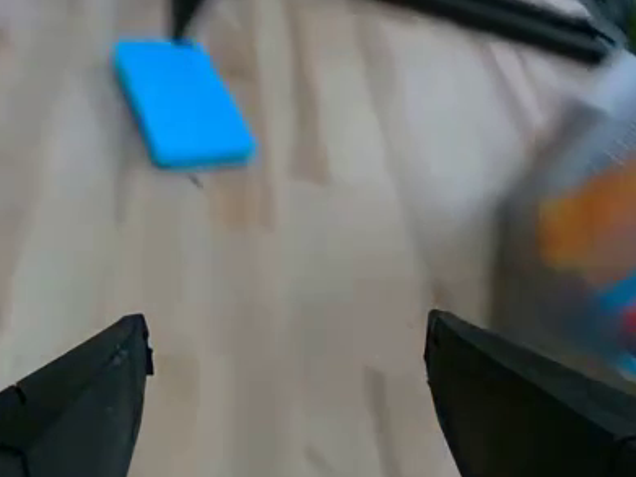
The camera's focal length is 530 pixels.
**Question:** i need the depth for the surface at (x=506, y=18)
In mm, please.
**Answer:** It's roughly 613 millimetres from the lens.

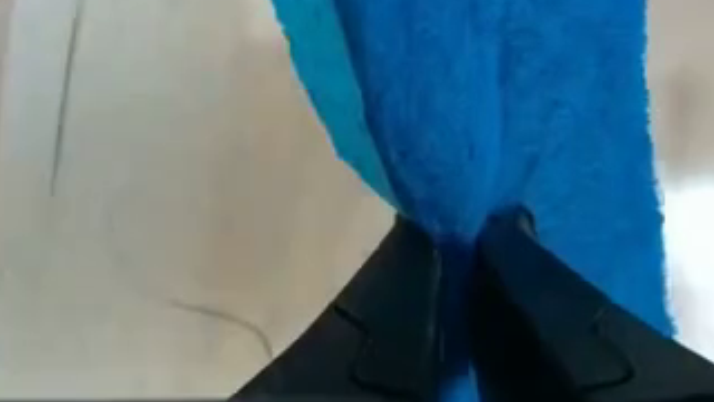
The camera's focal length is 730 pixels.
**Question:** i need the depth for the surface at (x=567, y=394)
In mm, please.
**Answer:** It's roughly 62 millimetres from the lens.

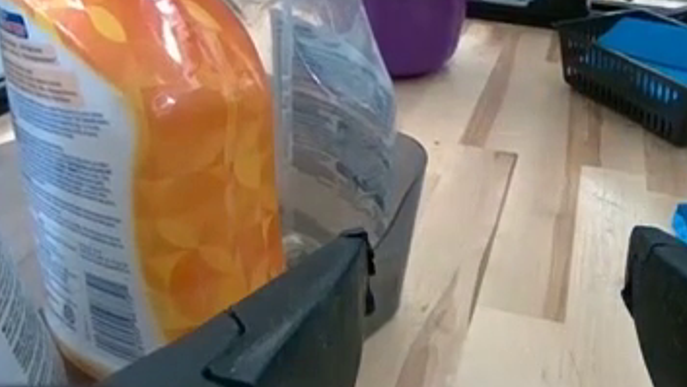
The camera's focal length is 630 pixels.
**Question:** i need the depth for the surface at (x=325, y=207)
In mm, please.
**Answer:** It's roughly 260 millimetres from the lens.

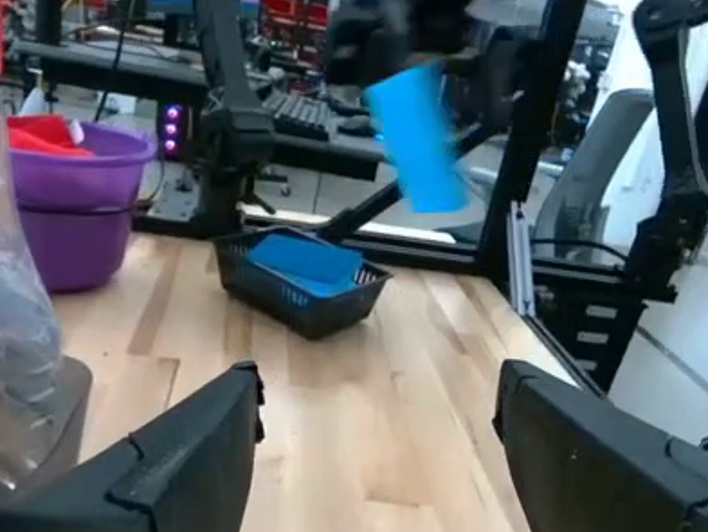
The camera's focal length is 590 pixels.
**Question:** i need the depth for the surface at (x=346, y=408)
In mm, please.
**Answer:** It's roughly 444 millimetres from the lens.

